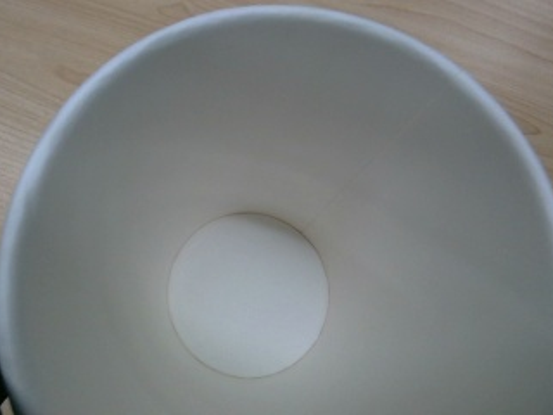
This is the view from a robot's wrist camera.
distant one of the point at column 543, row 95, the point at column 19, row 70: point at column 543, row 95
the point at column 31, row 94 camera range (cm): 17.3
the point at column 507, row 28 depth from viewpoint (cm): 22.7
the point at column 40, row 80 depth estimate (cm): 17.6
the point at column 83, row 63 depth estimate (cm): 18.2
